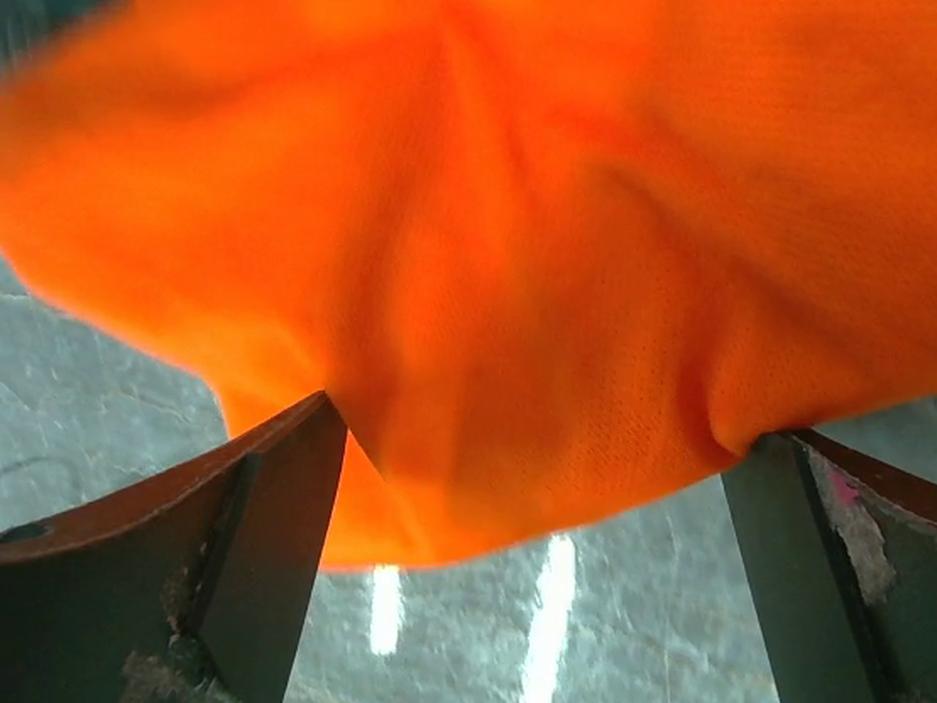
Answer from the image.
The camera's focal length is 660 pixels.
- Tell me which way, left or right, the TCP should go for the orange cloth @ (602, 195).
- Right
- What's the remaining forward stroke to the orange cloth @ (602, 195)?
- 1.6 cm
